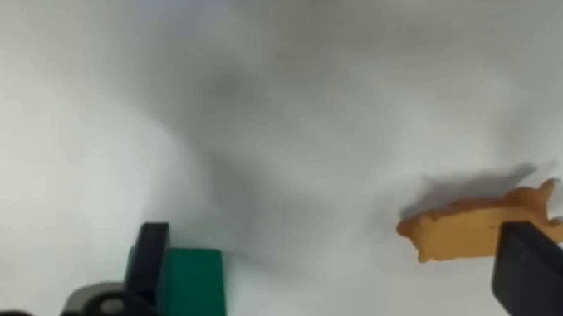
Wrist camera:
For this image, determine the depth of the spot at (258,181). Answer: Close to 186 mm.
Now find how far the spot at (243,257) is from the green block at (195,294). Answer: Looks like 27 mm.
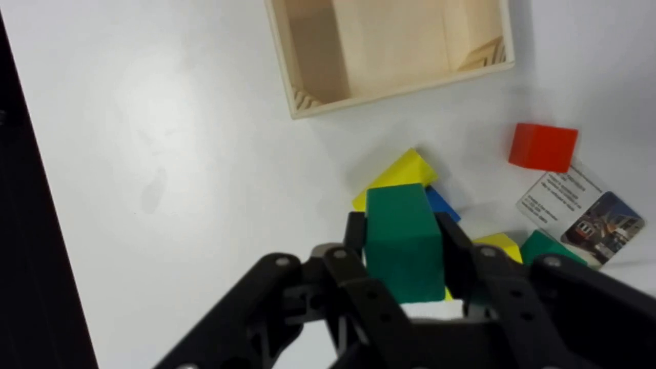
For this image, determine the depth of the oblong green block at (404,257). Answer: Close to 146 mm.
Now find how far the printed card at (569,197) is from the yellow block at (396,177). Answer: Looks like 135 mm.
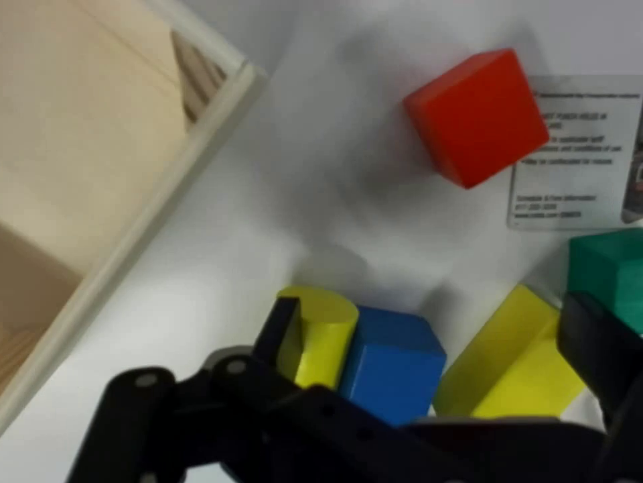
For this image, determine the depth of the yellow cylinder at (327,345). Answer: Close to 157 mm.
Now find how far the yellow cylinder at (327,345) is from the yellow block at (509,356). Answer: Looks like 65 mm.
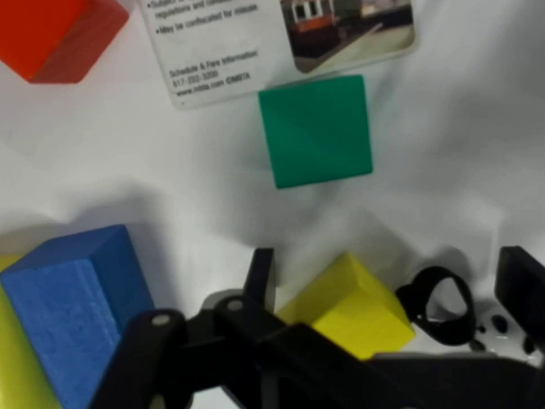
For this image, determine the depth of the yellow block at (360,309). Answer: Close to 134 mm.
Now find how far the yellow block at (360,309) is from the spot at (487,39). Answer: Looks like 100 mm.
